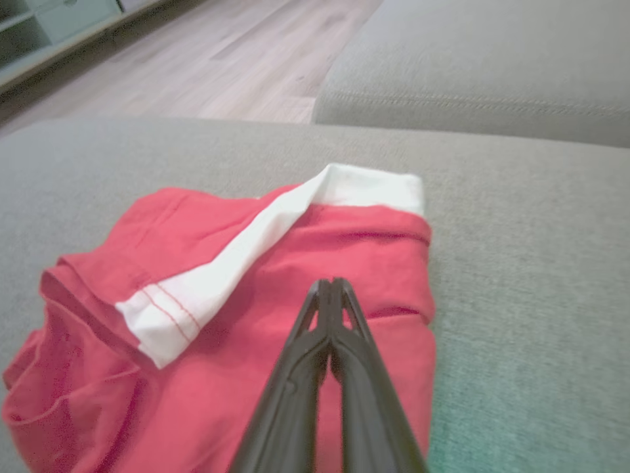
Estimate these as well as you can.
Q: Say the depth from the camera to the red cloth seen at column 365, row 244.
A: ~14.0 centimetres
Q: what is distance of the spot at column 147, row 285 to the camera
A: ~12.5 centimetres
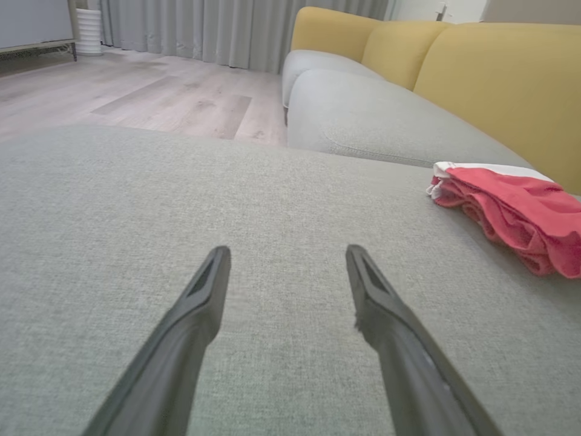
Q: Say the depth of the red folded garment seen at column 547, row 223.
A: ~21.6 centimetres
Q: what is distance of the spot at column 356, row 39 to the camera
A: ~254.9 centimetres
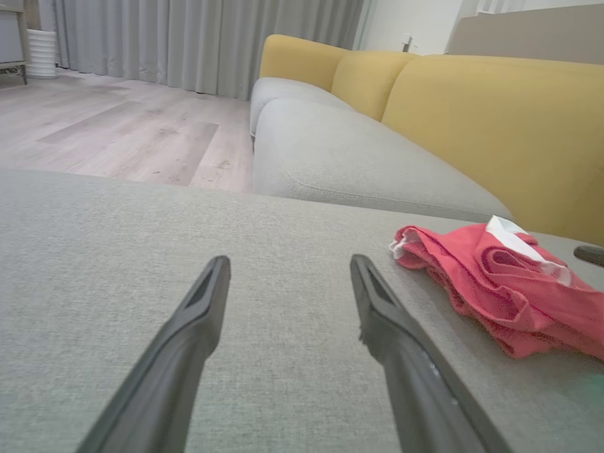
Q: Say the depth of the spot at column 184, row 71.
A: ~330.7 centimetres
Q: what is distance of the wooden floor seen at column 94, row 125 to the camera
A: ~168.7 centimetres
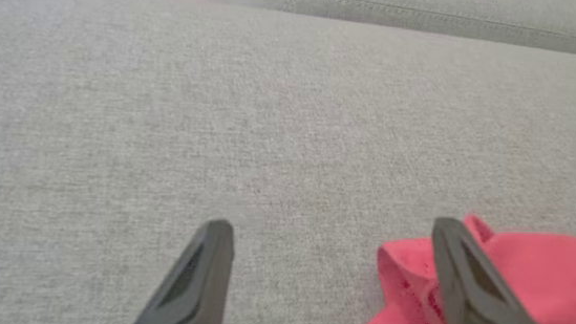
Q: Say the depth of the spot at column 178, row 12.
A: ~31.4 centimetres
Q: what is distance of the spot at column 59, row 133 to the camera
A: ~20.1 centimetres
